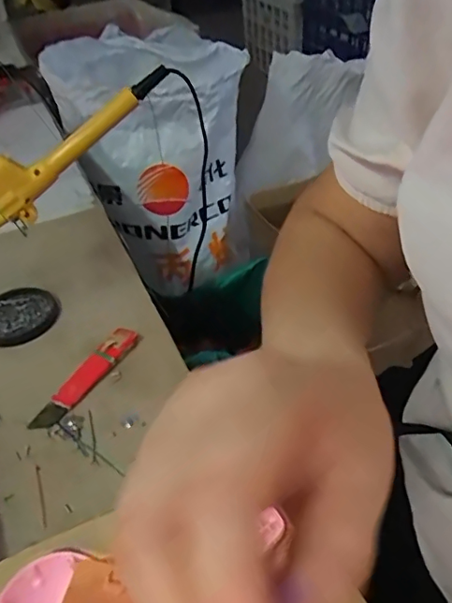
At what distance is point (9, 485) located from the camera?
1.167 ft

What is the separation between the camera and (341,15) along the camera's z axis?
88.44 inches

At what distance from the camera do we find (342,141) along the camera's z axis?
312mm

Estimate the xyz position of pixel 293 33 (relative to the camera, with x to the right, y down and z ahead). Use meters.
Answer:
(0.336, -1.338, 2.630)

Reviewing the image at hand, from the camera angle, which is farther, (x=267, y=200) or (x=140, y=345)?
(x=267, y=200)

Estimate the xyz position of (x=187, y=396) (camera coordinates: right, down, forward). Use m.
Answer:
(-0.010, 0.025, 0.143)

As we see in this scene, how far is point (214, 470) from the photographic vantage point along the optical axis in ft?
0.372

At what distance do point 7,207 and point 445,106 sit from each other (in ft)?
1.036

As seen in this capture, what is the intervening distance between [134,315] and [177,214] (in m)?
0.431

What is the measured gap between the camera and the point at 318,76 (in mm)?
1075

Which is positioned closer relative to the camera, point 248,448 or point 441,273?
point 248,448

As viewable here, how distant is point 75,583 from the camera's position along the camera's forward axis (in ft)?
0.741

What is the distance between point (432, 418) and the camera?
13.67 inches

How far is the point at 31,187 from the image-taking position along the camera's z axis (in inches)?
16.02

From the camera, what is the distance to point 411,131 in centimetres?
25.4

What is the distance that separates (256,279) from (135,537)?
0.814 m

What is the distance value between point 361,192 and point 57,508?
0.887ft

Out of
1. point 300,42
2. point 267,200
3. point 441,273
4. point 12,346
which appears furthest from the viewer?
point 300,42

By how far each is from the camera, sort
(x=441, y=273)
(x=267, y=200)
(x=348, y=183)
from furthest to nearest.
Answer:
1. (x=267, y=200)
2. (x=348, y=183)
3. (x=441, y=273)

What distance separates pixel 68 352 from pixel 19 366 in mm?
39

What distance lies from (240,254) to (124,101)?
81.1 centimetres

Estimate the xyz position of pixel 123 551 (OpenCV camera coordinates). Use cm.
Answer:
(-2.2, 5.3, 11.5)

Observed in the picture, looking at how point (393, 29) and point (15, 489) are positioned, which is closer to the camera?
point (393, 29)
